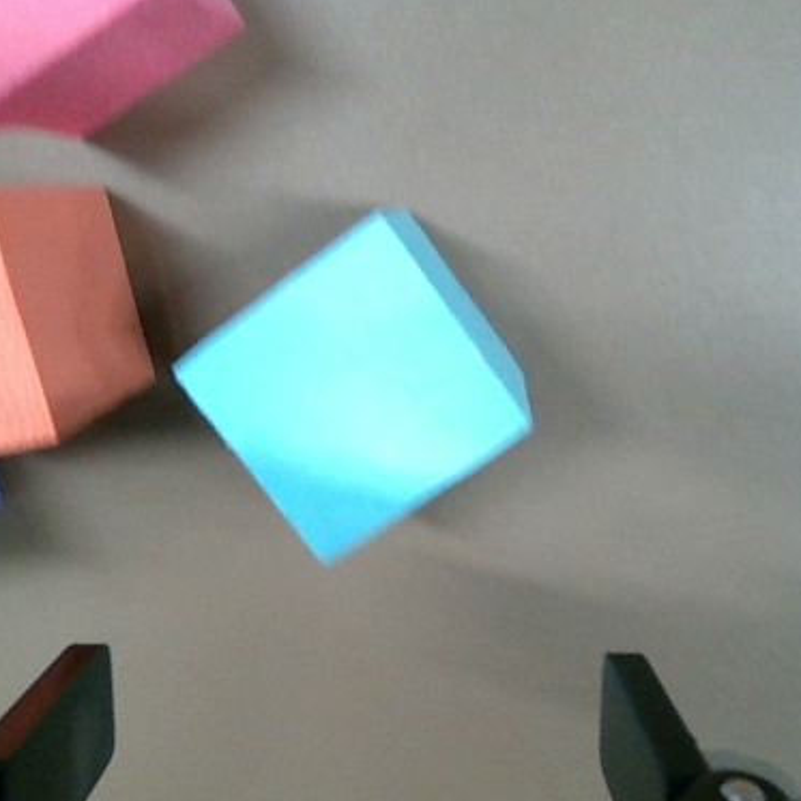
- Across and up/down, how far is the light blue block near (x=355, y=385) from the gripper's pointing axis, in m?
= 0.002 to the left and 0.059 up
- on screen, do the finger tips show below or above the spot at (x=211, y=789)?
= above
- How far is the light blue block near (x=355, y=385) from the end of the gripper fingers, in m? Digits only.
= 0.066
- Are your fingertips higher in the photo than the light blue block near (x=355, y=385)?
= no
